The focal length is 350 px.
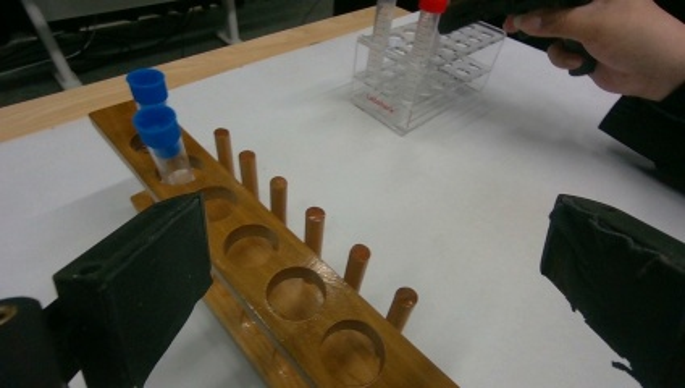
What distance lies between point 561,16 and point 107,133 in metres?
0.329

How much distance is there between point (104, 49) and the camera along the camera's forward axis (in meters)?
1.639

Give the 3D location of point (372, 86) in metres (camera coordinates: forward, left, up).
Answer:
(0.358, -0.030, 0.110)

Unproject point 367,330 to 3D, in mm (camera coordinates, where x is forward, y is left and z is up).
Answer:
(129, -9, -50)

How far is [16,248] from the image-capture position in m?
0.231

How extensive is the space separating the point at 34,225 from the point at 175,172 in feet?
0.540

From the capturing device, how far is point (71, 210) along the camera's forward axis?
255 millimetres

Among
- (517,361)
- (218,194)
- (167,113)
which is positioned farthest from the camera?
(517,361)

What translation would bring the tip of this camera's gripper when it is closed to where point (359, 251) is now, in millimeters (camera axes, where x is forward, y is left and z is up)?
(51, 2, -19)

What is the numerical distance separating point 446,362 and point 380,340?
103 millimetres

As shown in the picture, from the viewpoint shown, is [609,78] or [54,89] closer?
[609,78]

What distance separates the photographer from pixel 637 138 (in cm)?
33.9

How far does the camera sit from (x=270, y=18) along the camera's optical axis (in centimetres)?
208.5

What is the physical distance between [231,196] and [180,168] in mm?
26

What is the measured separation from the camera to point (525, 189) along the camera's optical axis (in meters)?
0.316

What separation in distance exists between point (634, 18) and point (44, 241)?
1.474ft

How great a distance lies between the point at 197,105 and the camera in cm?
36.0

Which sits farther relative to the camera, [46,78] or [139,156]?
[46,78]

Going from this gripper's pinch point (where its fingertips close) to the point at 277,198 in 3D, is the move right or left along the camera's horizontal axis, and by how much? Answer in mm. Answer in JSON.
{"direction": "left", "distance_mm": 46}

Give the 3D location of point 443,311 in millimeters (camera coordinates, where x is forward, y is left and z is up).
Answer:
(227, -66, -76)

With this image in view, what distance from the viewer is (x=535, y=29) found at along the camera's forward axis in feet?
0.938

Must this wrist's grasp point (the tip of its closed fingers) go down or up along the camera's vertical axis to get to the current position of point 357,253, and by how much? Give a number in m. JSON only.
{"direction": "down", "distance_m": 0.020}

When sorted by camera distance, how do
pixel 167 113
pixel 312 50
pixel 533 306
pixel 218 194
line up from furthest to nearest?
pixel 312 50 → pixel 533 306 → pixel 218 194 → pixel 167 113

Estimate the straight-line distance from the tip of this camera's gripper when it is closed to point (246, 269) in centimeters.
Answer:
5.8

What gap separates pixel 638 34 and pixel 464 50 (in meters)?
0.134

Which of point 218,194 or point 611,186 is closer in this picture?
point 218,194

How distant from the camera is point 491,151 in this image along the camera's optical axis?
0.352 metres
